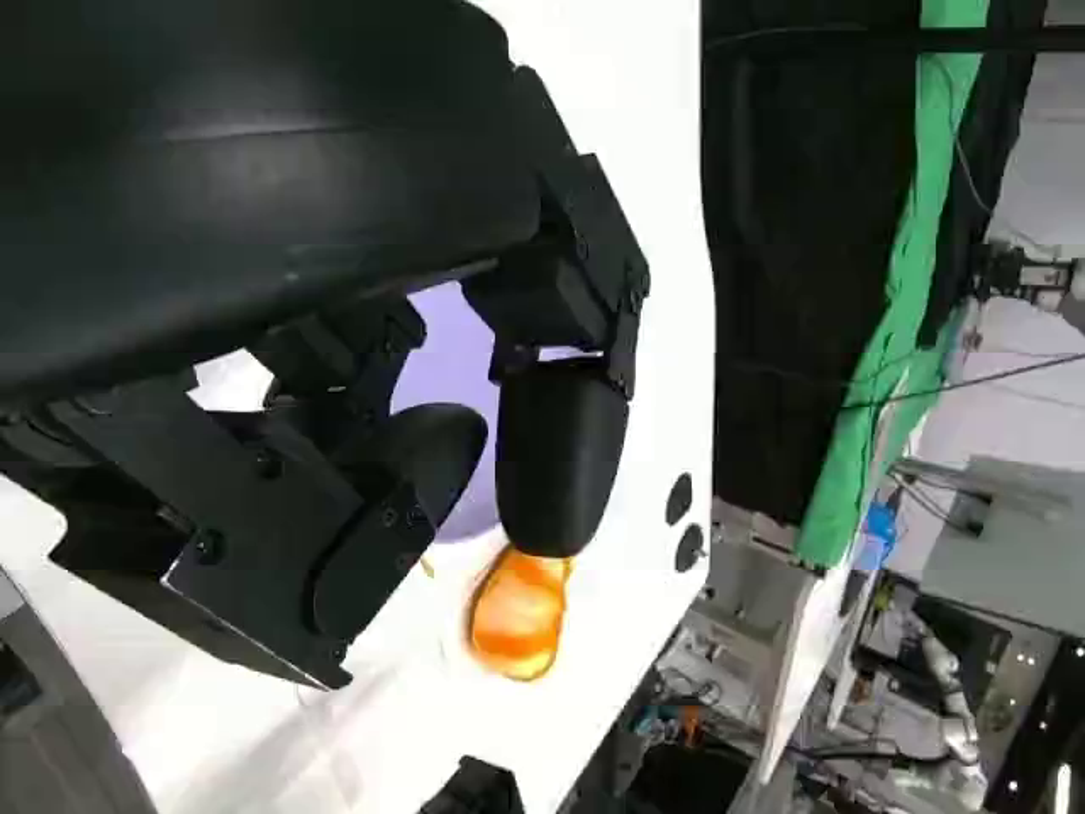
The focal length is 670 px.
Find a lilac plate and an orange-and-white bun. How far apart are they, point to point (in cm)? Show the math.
Lilac plate: pixel (443, 346), depth: about 35.2 cm
Orange-and-white bun: pixel (517, 618), depth: about 42.8 cm
Gap across the image: about 17.1 cm
Depth gap = 42.8 - 35.2 = 7.6 cm
Total distance = sqrt(gap across the image^2 + depth gap^2) = sqrt(17.1^2 + 7.6^2) = 18.7 cm
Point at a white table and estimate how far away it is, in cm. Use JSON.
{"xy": [645, 104], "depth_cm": 45.8}
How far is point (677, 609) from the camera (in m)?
0.75
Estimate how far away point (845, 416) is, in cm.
90.2
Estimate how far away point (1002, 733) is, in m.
2.48
